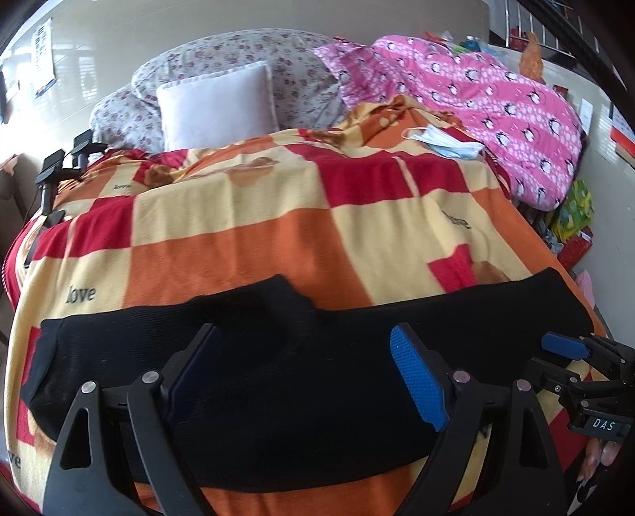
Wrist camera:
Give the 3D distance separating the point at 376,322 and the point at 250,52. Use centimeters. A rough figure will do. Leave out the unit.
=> 96
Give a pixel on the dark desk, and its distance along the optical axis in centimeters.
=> Not in view.
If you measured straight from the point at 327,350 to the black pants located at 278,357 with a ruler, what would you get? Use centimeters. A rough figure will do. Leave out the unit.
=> 3
